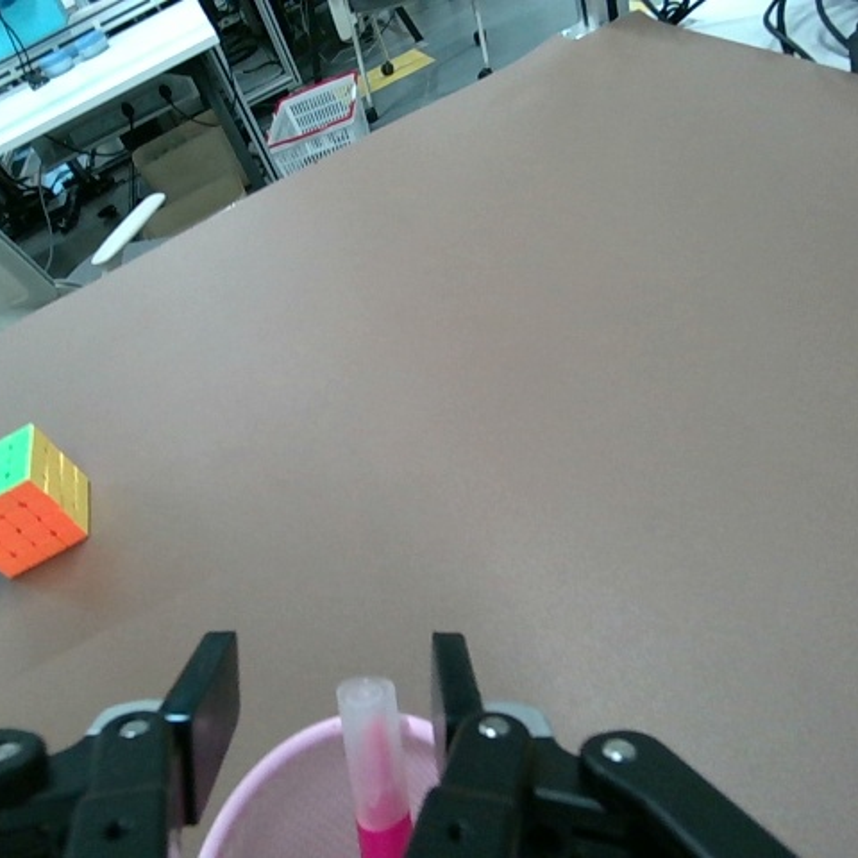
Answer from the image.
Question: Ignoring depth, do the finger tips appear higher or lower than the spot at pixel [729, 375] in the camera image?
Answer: lower

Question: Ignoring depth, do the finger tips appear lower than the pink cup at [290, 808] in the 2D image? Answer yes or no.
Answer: no

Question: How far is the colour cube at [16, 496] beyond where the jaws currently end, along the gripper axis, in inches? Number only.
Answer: 9.7

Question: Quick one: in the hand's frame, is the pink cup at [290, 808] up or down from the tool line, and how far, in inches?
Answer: down by 2.0

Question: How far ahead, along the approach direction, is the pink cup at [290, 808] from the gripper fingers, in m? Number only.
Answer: 0.033

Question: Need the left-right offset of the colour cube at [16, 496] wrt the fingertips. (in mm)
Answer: left by 203

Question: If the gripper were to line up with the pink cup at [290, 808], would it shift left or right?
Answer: left

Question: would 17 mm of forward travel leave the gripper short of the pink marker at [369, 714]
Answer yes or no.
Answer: no

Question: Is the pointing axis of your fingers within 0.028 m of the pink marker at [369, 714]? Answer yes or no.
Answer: yes

